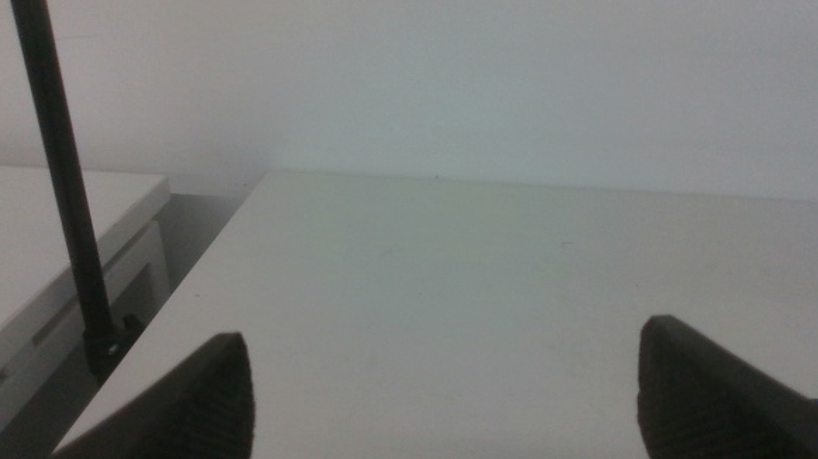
Is the separation between the black pole located at (58, 164) and the tool tip below 75 cm?
A: No
B: Yes
B
